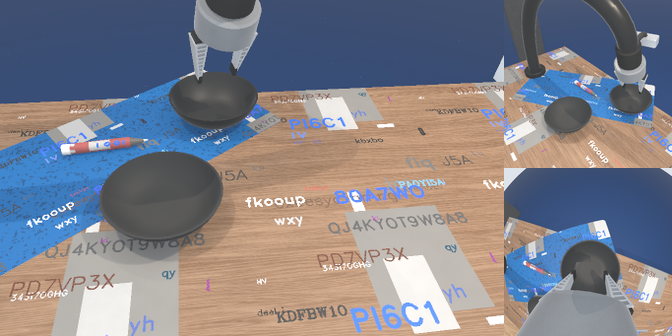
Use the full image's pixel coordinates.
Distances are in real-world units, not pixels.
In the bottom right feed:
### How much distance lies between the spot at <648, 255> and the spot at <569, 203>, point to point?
117.4 cm

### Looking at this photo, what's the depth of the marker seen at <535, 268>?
22.2 cm

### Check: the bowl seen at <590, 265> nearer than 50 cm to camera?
yes

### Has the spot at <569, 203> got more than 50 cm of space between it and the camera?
yes

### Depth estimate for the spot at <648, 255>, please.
77.4 cm

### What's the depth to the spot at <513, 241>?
26.7 cm

